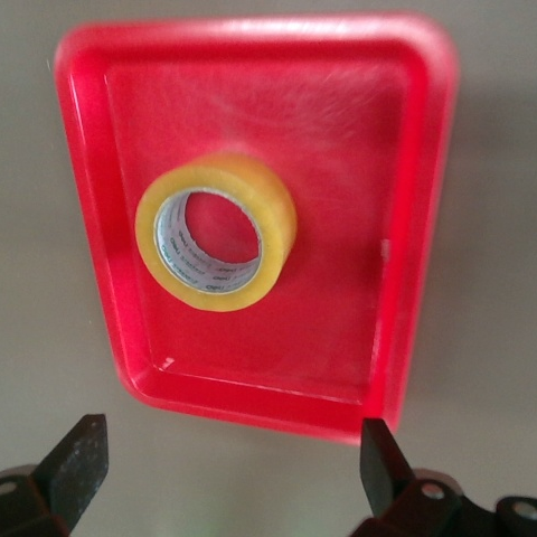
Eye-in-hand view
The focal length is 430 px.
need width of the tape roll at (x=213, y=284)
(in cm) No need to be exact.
The span of the tape roll at (x=213, y=284) from edge to edge is 12 centimeters.
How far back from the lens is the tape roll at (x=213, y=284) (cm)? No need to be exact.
From where the picture was taken, the tape roll at (x=213, y=284) is about 34 centimeters away.
